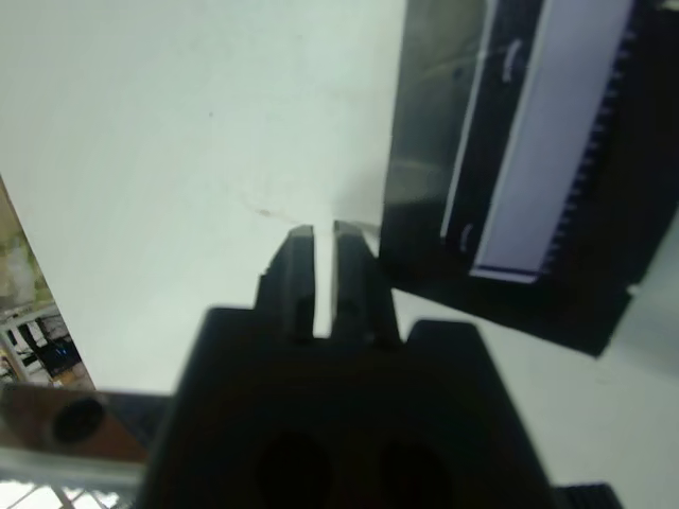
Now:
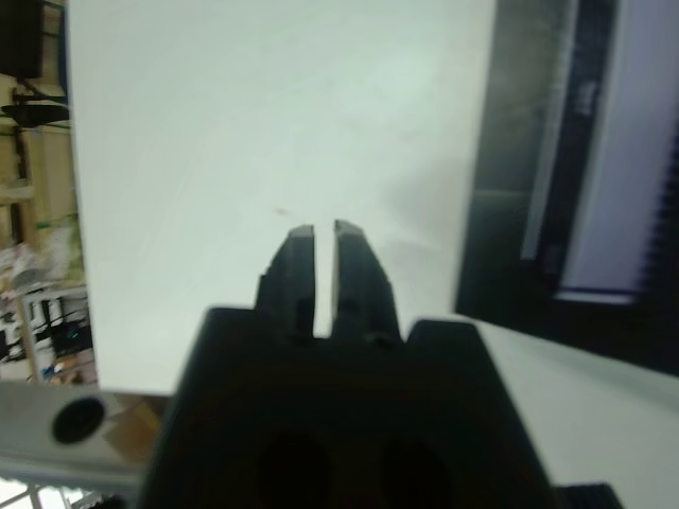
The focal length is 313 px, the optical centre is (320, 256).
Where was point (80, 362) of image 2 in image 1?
[76, 375]
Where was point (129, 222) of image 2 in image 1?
[82, 240]
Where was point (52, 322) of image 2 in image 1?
[37, 343]
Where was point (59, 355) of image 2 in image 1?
[54, 374]
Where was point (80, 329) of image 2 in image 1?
[67, 343]
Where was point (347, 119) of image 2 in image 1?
[318, 87]
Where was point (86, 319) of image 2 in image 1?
[68, 333]
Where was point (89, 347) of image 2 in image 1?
[82, 359]
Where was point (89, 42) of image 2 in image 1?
out of view
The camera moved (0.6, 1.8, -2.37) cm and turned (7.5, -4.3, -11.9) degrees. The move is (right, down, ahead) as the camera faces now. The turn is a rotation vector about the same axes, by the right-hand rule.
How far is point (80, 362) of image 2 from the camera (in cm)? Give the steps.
Same point in image 1: (76, 375)
Lens distortion: small
Corrected for the turn = (76, 375) rotated by (-7.5, 4.3, 11.9) degrees = (79, 364)
Disparity in y = 364 − 362 = 2 px, too small to triangulate
Depth by eye ≈ 356.1 cm
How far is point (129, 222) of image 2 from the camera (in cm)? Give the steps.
Same point in image 1: (82, 240)
Lens distortion: small
Corrected for the turn = (82, 240) rotated by (-7.5, 4.3, 11.9) degrees = (122, 237)
Disparity in y = 237 − 222 = 15 px
Pixels from centre = 237 − 256 = -19 px
Depth = (focal length × move down − pixels from centre × move ahead) / disparity = (313 × 1.8 − (-19) × (-2.37)) / 15 = (563.4 − 45.03) / 15 = 518.37 / 15 = 34.6 cm
